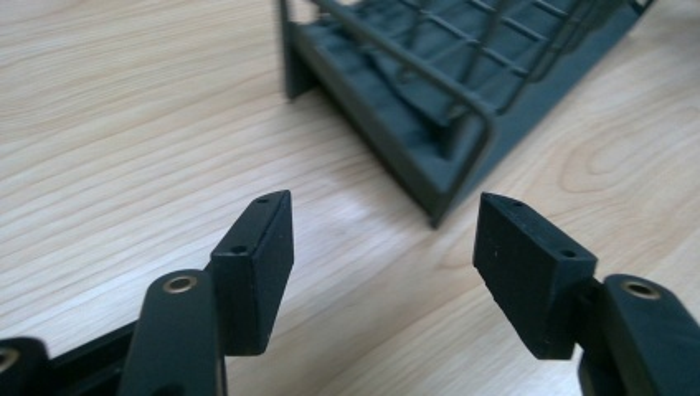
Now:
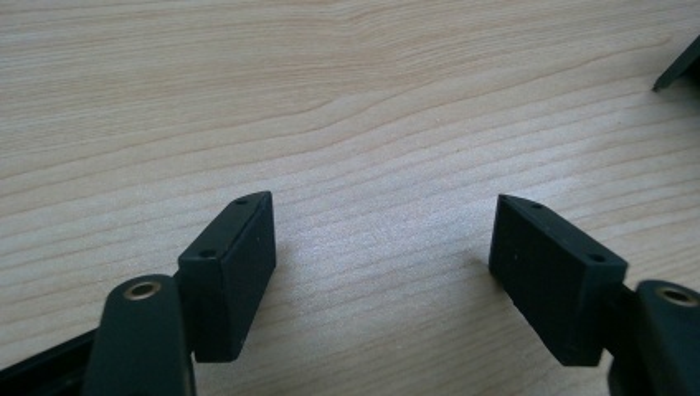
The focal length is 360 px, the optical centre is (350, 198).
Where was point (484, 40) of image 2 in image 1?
[144, 75]
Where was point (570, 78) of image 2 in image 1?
[219, 101]
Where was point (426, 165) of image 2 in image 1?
[49, 210]
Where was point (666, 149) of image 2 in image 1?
[286, 152]
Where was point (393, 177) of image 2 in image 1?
[8, 228]
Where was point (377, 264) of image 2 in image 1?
out of view
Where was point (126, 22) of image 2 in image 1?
out of view
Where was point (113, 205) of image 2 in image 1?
out of view
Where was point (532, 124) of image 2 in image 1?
[171, 150]
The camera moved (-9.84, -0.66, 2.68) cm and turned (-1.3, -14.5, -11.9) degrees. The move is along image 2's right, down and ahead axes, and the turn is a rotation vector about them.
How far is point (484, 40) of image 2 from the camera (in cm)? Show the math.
In image 1: (144, 75)
Lens distortion: small
With the camera's turn undone = (144, 75) rotated by (1.3, 14.5, 11.9) degrees = (277, 50)
Disparity in x = 277 − 484 = -207 px
Pixels from centre = 277 − 350 = -73 px
Depth = (focal length × move right − pixels from centre × move ahead) / disparity = (360 × (-9.84) − (-73) × 2.68) / (-207) = (-3542.4 − (-195.64)) / (-207) = -3346.76 / (-207) = 16.2 cm
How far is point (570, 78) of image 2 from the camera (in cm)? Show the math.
In image 1: (219, 101)
Lens distortion: small
With the camera's turn undone = (219, 101) rotated by (1.3, 14.5, 11.9) degrees = (336, 83)
Disparity in x = 336 − 570 = -234 px
Pixels from centre = 336 − 350 = -14 px
Depth = (focal length × move right − pixels from centre × move ahead) / disparity = (360 × (-9.84) − (-14) × 2.68) / (-234) = (-3542.4 − (-37.52)) / (-234) = -3504.88 / (-234) = 15.0 cm
